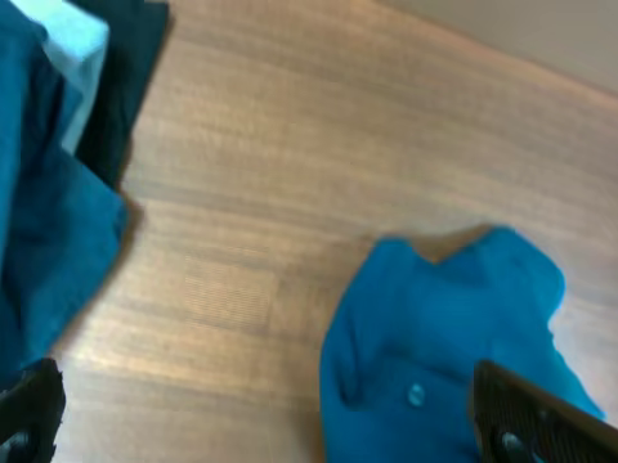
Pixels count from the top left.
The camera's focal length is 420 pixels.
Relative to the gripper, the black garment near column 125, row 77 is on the left.
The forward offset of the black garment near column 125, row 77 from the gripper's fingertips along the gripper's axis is 279mm.
